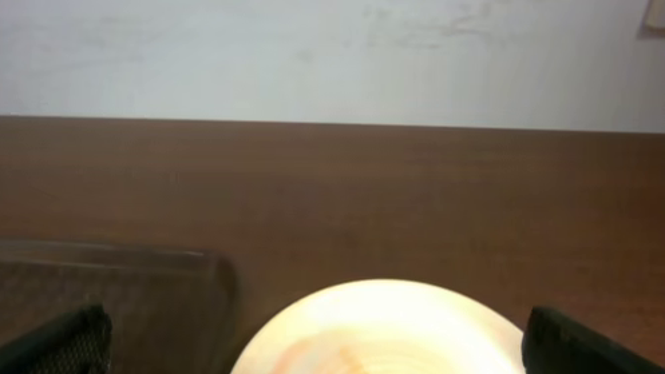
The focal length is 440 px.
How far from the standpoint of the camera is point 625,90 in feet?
1.886

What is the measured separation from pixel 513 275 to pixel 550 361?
0.961 feet

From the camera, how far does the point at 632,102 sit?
1.912ft

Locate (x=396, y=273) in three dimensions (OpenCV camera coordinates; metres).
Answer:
(0.052, 0.070, 0.361)

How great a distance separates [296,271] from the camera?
362 mm

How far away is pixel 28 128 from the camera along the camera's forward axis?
1.996 feet

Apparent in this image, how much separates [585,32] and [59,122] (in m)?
0.736

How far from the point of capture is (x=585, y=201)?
45.1cm

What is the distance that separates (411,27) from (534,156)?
0.727 ft

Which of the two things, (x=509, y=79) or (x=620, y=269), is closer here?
(x=620, y=269)

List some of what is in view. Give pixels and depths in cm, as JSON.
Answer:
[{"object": "white wall", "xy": [291, 20], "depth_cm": 55.4}, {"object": "plate", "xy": [379, 349], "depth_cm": 28.8}]

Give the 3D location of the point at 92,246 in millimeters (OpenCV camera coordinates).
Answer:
(-217, 54, 386)

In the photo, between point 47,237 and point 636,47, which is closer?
point 47,237

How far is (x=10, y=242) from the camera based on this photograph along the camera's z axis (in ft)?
1.268

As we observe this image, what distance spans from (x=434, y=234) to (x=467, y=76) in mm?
271

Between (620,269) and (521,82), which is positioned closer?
(620,269)

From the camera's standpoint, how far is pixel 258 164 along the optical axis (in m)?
0.519

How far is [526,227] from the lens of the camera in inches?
16.26
